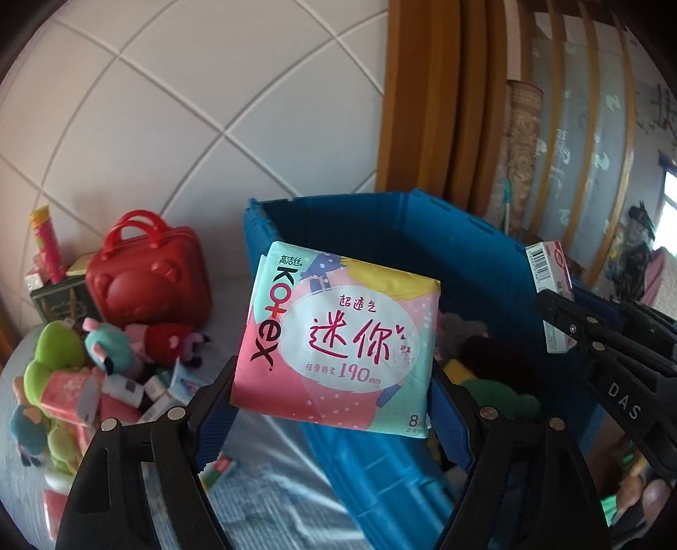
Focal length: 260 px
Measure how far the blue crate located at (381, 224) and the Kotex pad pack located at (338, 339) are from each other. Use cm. 55.2
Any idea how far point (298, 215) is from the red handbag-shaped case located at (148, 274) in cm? 33.9
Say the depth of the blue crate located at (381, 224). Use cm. 60.8
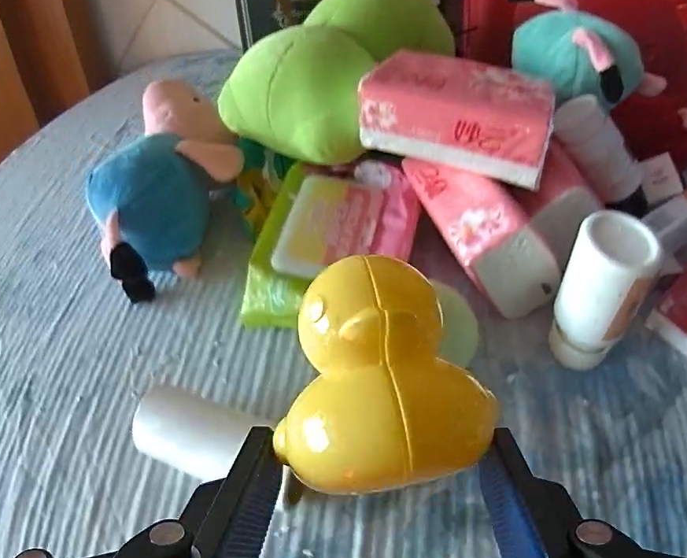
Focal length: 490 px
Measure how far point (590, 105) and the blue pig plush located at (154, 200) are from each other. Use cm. 32.9
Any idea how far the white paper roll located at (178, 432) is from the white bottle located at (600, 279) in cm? 24.6
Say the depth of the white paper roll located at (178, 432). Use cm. 24.8
